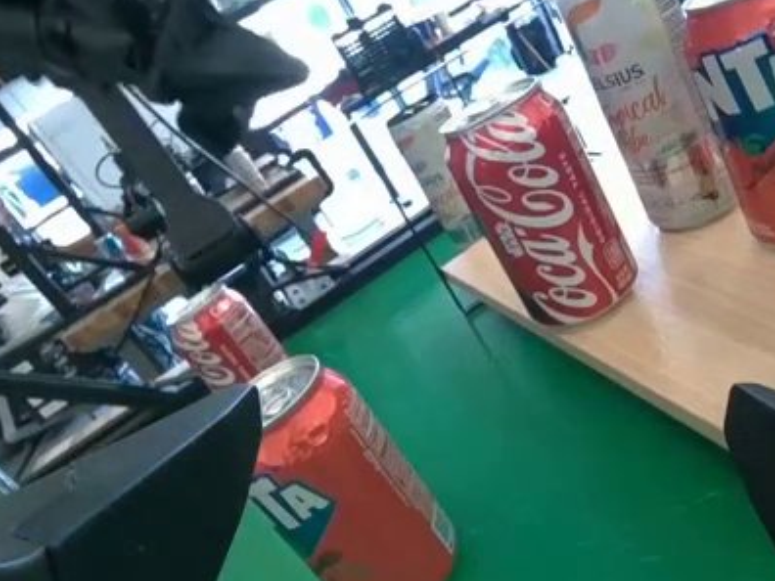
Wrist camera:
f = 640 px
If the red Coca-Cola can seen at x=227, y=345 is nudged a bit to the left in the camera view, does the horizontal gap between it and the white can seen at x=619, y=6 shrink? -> no
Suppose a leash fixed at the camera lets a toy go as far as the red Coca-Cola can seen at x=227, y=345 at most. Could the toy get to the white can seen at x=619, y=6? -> yes
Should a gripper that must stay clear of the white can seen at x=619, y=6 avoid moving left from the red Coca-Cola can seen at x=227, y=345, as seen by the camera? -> no
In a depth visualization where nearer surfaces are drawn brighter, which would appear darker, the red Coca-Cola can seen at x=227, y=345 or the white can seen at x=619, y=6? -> the red Coca-Cola can
